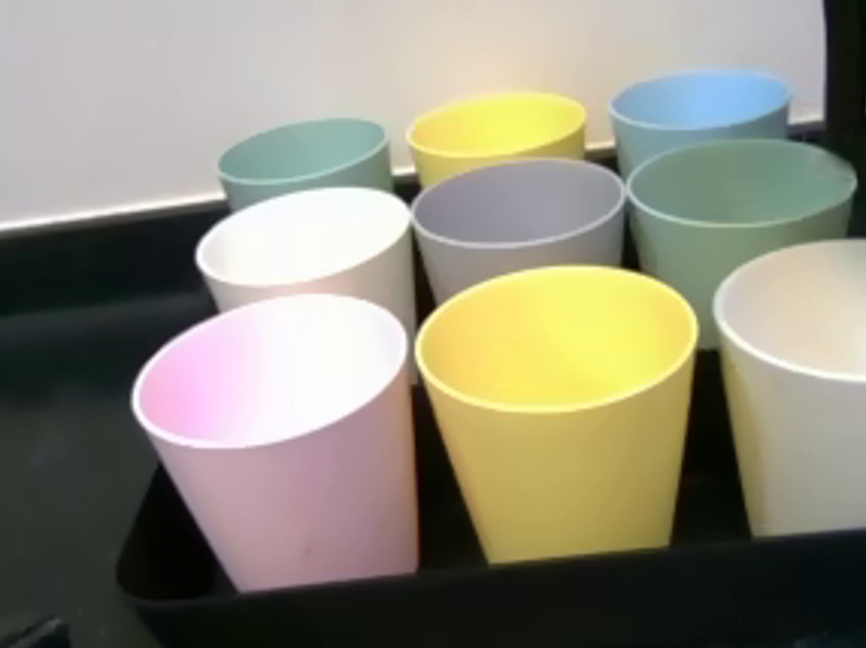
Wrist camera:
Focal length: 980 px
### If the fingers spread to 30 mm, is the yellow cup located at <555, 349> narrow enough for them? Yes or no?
No.

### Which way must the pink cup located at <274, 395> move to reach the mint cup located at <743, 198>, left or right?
Right.

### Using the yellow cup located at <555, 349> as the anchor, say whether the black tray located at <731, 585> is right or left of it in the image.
Right.

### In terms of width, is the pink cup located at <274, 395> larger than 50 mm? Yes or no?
Yes.

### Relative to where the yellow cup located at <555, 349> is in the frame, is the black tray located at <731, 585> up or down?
Down.

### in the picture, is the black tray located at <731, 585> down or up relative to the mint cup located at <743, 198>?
Down.

